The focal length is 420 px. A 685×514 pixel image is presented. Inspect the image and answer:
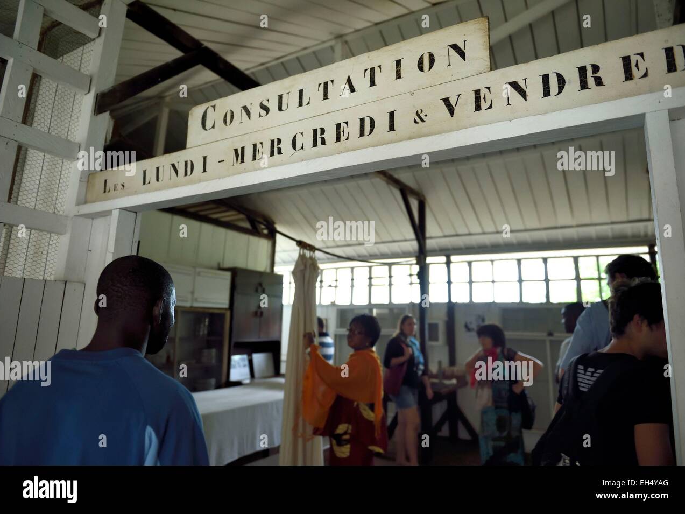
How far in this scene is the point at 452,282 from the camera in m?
8.37

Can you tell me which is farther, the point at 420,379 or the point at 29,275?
the point at 420,379

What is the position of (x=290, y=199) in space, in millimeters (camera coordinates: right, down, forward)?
(-1027, -1135, 8390)

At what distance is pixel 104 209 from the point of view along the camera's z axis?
6.44 ft

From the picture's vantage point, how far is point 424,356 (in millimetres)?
6425

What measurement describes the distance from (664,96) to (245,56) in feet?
12.5

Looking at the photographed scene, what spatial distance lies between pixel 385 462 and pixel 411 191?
13.8 feet

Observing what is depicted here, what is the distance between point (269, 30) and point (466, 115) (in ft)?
9.49

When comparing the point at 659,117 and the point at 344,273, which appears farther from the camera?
the point at 344,273

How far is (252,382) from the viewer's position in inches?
248

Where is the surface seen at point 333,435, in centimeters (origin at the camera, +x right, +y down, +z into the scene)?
(-7, 140, 329)

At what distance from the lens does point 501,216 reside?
24.0 feet

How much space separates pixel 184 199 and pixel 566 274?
7.52 metres

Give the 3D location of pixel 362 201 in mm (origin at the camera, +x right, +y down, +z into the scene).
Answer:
(384, -1048, 7884)

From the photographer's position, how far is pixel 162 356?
644cm

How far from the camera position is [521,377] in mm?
4023

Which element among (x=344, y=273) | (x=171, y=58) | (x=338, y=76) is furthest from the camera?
(x=344, y=273)

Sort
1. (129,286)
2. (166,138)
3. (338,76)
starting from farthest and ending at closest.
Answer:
(166,138) > (338,76) > (129,286)

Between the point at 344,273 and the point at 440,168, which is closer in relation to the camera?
the point at 440,168

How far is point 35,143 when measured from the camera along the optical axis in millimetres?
1949

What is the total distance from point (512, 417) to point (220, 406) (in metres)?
2.85

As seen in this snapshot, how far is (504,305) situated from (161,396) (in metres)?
7.36
